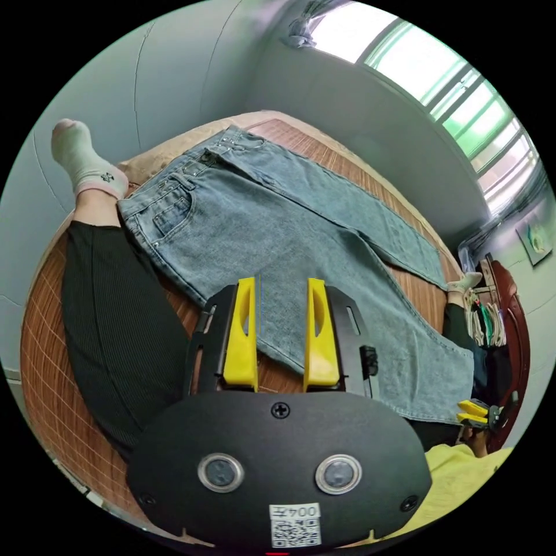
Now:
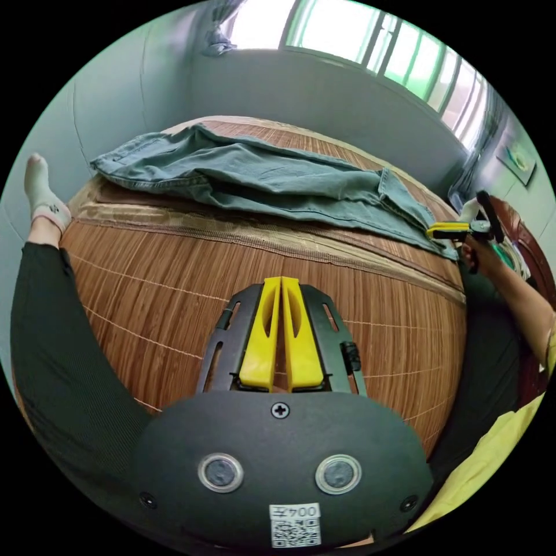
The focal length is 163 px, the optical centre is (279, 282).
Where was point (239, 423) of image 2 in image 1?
on the gripper
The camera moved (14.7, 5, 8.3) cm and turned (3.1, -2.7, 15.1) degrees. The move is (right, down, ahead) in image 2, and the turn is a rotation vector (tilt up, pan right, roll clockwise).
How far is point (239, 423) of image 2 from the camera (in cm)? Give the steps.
In image 1: it moves with the camera, so can't triangulate
Depth ≈ 4.1 cm
